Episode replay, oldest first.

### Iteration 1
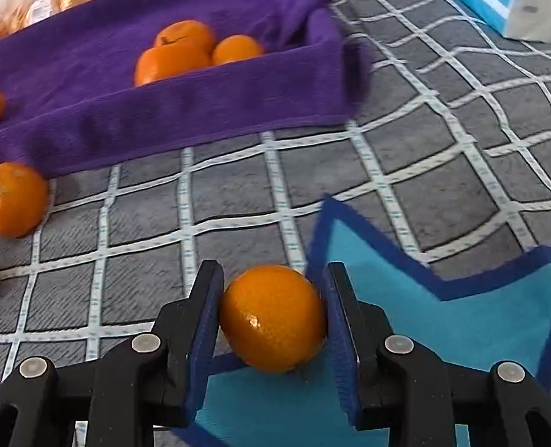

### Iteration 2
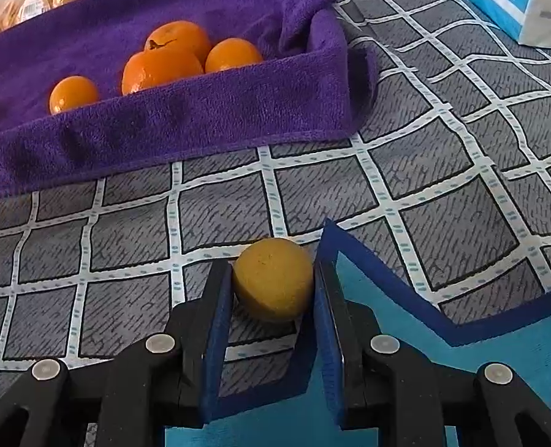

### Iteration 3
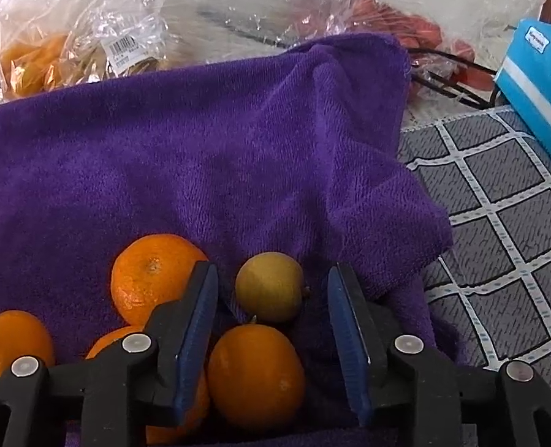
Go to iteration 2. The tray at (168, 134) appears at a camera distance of 16.1 cm.
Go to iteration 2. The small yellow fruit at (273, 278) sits 11.0 cm from the camera.
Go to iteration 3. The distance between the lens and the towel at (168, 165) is 19.8 cm.
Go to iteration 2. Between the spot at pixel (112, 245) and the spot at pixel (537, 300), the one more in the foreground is the spot at pixel (537, 300).
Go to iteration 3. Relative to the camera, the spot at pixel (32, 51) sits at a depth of 24.9 cm.
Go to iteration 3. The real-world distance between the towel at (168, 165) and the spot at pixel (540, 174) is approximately 20.3 cm.
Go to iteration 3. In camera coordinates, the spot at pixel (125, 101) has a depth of 21.0 cm.
